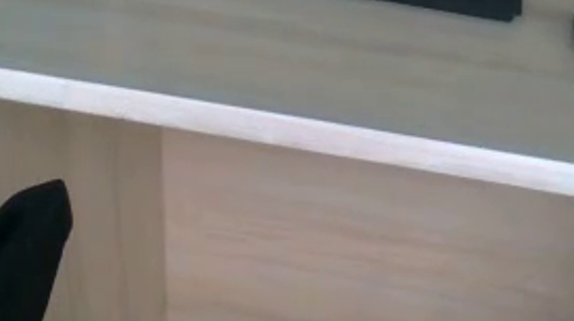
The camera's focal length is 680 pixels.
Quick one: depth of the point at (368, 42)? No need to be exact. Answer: About 463 mm.
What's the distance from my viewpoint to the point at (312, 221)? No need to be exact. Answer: About 995 mm.
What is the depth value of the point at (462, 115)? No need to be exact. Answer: About 386 mm.
